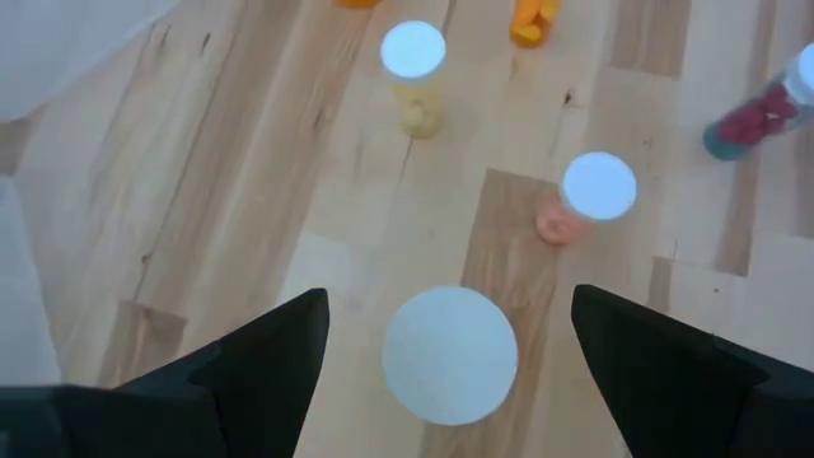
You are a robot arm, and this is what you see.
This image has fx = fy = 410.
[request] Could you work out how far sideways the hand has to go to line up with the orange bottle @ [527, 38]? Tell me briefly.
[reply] Just about 5.4 centimeters right.
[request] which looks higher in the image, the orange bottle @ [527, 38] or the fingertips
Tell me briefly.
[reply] The orange bottle @ [527, 38] is higher in the image.
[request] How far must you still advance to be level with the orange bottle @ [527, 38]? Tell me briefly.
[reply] Still 15.4 centimeters.
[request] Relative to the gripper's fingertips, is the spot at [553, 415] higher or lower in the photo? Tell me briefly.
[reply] The spot at [553, 415] is lower in the photo.
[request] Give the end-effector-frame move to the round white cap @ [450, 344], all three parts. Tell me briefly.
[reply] Approximately 0.3 centimeters right, 2.7 centimeters down and 2.1 centimeters forward.
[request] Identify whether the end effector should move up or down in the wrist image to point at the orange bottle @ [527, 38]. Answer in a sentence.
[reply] Shift up, then it points at the orange bottle @ [527, 38].
